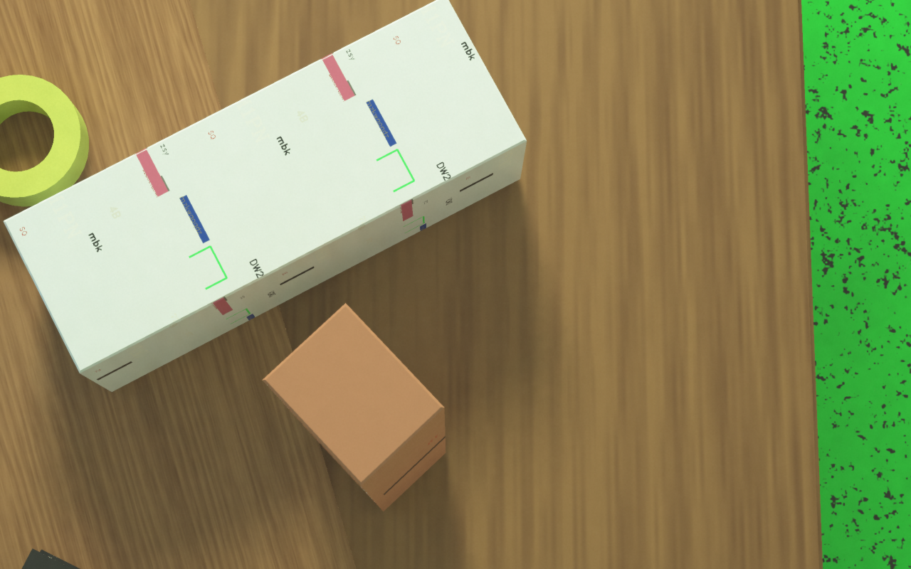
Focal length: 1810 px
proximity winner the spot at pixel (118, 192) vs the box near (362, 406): the box near (362, 406)
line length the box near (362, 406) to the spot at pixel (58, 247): 0.198 m
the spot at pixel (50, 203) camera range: 0.725 m
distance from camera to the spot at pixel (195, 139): 0.729 m
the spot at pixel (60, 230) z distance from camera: 0.723 m
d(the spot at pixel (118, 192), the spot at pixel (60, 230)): 0.028 m
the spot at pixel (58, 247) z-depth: 0.722 m
